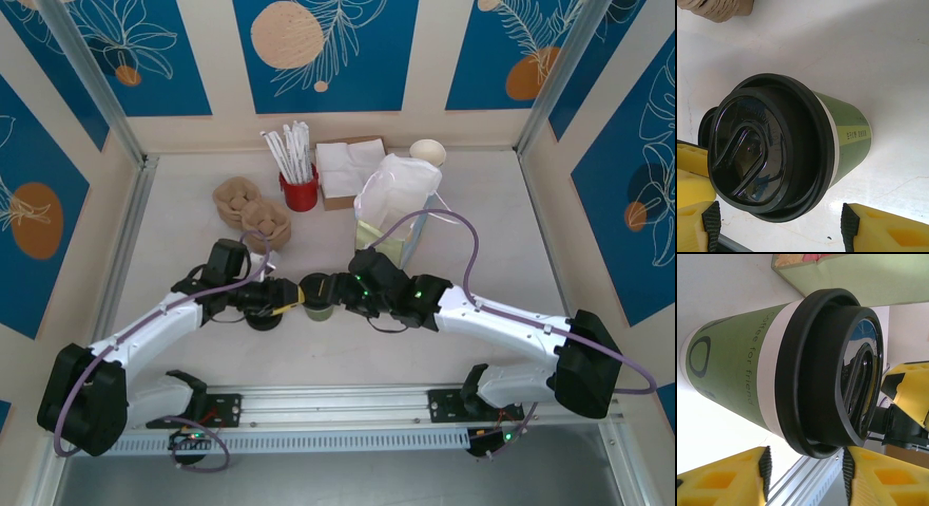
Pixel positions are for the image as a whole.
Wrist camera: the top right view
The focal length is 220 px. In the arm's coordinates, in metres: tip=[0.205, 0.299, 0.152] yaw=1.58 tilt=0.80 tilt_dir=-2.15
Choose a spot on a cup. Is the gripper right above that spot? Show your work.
Cup: at (785, 151)
Where the gripper would land: (815, 197)
Gap right in the image ≈ -0.008 m
Gap up in the image ≈ 0.025 m
Image right, in the arm's axes = (cos(yaw), sin(yaw)) = (cos(1.58), sin(1.58)) = (-0.009, 1.000)
Image up, in the arm's axes = (-sin(yaw), cos(yaw)) = (-1.000, -0.009)
Move = gap right × image right + gap up × image up = -0.008 × (-0.009, 1.000) + 0.025 × (-1.000, -0.009) = (-0.025, -0.008) m
Target = tip + move = (0.205, 0.299) + (-0.025, -0.008) = (0.180, 0.291) m
Distance to move = √((-0.025)² + (-0.008)²) = 0.026 m
Lined up (within 0.02 m)? 0.026 ≥ 0.02, so no
